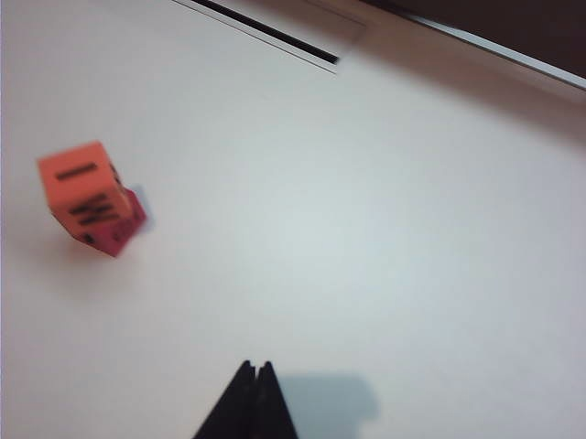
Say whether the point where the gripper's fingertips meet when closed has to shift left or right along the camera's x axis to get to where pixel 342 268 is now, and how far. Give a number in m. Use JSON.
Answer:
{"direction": "right", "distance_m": 0.053}

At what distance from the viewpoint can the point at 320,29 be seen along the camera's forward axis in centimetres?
58.3

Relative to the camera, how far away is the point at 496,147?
19.42 inches

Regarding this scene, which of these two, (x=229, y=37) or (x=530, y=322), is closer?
(x=530, y=322)

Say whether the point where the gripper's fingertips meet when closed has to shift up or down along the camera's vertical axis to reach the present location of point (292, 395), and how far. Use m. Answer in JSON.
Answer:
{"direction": "down", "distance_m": 0.112}

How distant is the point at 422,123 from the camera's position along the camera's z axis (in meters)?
0.506

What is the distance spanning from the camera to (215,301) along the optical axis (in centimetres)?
38.8

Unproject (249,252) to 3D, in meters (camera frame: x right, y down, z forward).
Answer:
(-0.049, 0.035, 0.414)

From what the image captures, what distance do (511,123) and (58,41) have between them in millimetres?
590

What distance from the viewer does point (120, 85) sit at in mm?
516

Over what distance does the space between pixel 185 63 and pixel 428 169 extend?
13.17 inches

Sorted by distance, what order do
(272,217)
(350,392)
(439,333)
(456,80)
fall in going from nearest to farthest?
(350,392), (439,333), (272,217), (456,80)

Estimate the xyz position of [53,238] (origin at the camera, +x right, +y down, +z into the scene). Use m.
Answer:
(-0.241, 0.020, 0.413)

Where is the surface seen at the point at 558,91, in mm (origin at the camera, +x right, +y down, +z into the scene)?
(338, -164, 542)

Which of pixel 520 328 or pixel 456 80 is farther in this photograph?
pixel 456 80

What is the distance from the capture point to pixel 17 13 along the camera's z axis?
575 millimetres

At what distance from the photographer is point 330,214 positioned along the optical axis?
440mm

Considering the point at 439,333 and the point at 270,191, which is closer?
the point at 439,333

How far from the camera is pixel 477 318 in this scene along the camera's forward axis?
391 millimetres

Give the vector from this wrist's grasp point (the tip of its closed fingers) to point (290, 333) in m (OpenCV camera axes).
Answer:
(0.002, 0.067, 0.281)

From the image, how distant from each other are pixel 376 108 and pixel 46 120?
0.391 m

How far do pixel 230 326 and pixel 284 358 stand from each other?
2.24 inches

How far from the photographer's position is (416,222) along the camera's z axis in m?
0.439

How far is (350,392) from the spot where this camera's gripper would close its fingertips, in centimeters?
28.6

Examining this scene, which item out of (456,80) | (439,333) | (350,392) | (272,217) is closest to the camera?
(350,392)

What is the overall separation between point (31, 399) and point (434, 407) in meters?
0.333

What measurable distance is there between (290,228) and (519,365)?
24.4 centimetres
